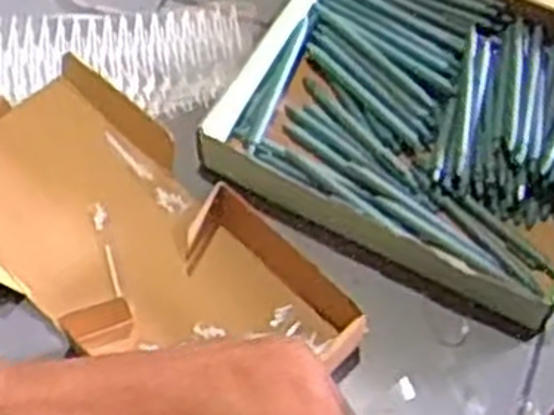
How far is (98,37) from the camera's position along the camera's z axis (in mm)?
885

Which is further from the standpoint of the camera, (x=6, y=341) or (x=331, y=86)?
(x=331, y=86)

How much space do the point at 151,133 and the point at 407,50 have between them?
8.77 inches

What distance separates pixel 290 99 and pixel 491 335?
0.256 m

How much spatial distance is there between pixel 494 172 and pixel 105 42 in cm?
35.7

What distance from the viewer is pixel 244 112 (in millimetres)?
820

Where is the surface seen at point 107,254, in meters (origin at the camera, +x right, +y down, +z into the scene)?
(-0.134, 0.037, 0.779)

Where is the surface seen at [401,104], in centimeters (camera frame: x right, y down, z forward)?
(10.1, -8.4, 81.8)

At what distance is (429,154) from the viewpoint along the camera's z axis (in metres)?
0.795

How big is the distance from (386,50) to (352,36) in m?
0.033

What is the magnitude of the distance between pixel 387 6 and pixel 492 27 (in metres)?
0.090

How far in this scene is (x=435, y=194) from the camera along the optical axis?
30.79 inches

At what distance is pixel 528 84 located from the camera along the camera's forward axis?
807mm

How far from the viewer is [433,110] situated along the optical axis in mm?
810

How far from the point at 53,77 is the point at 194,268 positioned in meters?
0.227

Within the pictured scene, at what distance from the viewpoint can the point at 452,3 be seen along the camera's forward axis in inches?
33.11

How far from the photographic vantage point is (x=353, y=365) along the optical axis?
727 millimetres

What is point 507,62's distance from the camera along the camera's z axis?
2.675 ft

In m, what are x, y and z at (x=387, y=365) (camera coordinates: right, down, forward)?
(0.079, 0.113, 0.717)

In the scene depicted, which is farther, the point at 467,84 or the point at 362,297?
the point at 467,84

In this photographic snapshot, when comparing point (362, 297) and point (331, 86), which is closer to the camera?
point (362, 297)
